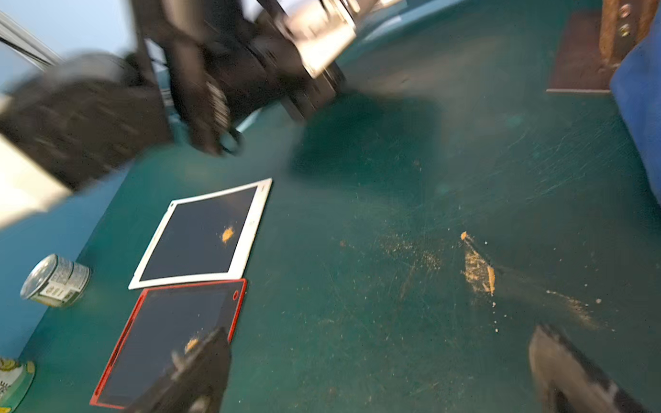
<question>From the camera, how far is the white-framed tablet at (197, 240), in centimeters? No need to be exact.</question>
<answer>approx. 59 cm</answer>
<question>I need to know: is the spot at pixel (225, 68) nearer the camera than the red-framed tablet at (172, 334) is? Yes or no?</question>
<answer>yes</answer>
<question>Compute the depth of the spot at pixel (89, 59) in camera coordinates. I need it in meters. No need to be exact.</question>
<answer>approx. 0.22 m</answer>
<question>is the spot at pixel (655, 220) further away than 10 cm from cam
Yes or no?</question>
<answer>yes</answer>
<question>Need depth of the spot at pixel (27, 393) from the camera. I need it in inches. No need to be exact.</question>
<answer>approx. 24 in</answer>
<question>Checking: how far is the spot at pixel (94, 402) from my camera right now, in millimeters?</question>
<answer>approx. 519 mm</answer>
